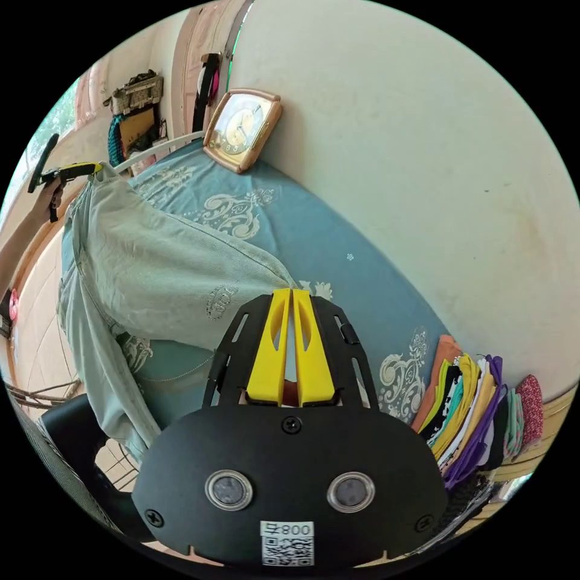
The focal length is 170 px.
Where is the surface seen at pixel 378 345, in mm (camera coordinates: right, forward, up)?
(224, 392, -129)

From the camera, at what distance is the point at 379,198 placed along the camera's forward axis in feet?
1.396

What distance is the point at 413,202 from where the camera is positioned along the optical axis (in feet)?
1.190

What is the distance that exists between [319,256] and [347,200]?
0.243 metres

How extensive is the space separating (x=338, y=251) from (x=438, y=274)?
0.354m

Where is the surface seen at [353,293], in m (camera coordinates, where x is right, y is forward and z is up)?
(0.162, 0.429, 0.004)

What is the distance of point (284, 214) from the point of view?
19.02 inches

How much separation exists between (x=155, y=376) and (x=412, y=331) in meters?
0.672

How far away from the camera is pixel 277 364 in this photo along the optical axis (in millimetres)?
69

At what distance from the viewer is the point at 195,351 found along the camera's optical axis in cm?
29.1

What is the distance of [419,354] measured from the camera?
0.411m

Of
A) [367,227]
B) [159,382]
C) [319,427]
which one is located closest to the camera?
[319,427]

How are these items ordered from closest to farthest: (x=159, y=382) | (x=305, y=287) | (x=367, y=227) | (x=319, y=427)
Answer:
(x=319, y=427) → (x=159, y=382) → (x=305, y=287) → (x=367, y=227)

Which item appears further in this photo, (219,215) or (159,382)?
(219,215)

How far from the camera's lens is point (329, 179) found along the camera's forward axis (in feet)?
1.593

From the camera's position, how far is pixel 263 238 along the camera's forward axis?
43.3 cm

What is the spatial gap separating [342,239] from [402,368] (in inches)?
16.53

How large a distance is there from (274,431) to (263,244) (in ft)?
1.400

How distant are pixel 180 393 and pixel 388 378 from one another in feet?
1.571

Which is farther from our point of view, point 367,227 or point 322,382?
point 367,227

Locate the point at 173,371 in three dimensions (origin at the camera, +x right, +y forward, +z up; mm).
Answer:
(-234, 264, -149)

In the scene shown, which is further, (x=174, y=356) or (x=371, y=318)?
(x=371, y=318)

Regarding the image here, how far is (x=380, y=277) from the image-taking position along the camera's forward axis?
18.72 inches
